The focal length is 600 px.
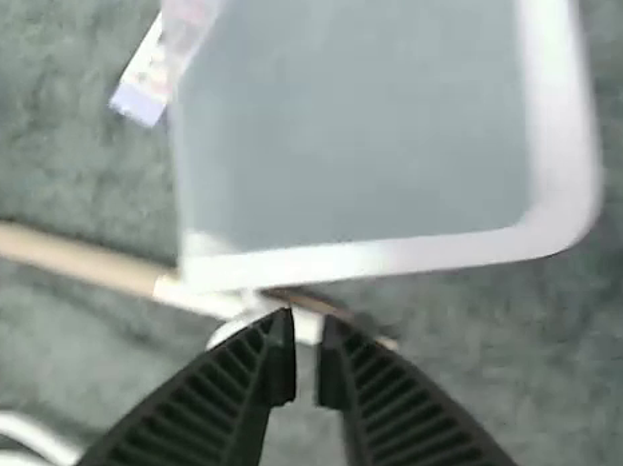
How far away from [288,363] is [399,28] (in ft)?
0.41

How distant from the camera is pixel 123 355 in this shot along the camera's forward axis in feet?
0.67

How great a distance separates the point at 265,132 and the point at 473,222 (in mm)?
74

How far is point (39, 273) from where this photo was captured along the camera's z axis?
0.685ft

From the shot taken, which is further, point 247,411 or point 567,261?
point 567,261

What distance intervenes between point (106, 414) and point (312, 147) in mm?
112

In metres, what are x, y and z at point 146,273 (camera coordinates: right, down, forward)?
(-0.054, 0.013, 0.201)

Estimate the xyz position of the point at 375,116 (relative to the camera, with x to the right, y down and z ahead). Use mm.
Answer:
(21, -38, 197)

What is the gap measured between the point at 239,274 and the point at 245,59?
72mm

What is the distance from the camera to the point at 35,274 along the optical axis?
20.9 cm

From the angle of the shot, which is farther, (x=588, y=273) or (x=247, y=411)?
(x=588, y=273)

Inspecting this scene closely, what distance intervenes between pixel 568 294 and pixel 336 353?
0.348 feet

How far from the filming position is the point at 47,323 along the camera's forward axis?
8.21 inches

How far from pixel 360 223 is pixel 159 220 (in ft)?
0.22

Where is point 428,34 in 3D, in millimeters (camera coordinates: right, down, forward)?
(38, -65, 196)

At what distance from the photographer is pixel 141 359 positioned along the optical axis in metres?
0.20

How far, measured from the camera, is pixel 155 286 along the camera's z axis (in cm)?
20.0

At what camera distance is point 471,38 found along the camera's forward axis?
194 mm

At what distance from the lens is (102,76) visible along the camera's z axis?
208 millimetres

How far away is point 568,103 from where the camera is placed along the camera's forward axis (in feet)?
0.60

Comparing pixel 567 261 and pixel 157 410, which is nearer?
pixel 157 410
